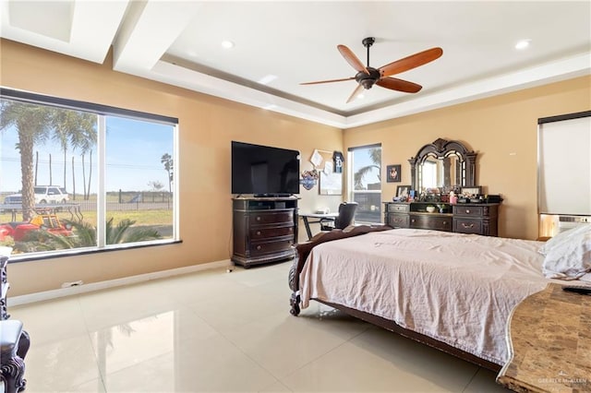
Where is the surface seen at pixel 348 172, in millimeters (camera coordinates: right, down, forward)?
(1231, -546, 6441)

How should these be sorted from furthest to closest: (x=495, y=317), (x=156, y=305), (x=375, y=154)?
(x=375, y=154) > (x=156, y=305) > (x=495, y=317)

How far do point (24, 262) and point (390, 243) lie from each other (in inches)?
153

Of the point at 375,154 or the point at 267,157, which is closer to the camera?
the point at 267,157

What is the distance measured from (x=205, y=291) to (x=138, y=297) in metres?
0.73

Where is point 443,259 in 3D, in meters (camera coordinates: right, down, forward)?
(1.08, 0.46, 2.03)

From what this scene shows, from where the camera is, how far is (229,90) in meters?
4.23

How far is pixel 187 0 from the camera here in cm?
224

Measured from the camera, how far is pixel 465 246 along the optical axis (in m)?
2.48

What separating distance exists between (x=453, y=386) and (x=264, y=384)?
119cm

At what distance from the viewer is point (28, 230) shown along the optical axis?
10.3ft

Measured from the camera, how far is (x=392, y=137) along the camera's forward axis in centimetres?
553

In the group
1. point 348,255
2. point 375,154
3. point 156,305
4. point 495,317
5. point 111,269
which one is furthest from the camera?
point 375,154

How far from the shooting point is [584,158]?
3.61 m

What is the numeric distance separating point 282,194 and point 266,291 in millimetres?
2123

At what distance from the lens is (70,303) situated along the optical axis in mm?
2992

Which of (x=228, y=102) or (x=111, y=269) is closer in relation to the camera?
(x=111, y=269)

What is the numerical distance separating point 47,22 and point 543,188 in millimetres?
6279

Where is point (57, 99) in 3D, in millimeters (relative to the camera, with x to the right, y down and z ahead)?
(-2722, -1115, 3180)

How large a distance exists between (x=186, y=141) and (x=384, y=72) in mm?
2886

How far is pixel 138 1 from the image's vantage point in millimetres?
2521

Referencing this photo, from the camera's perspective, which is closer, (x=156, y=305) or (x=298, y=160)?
(x=156, y=305)

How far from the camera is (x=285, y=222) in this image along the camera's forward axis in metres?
4.82
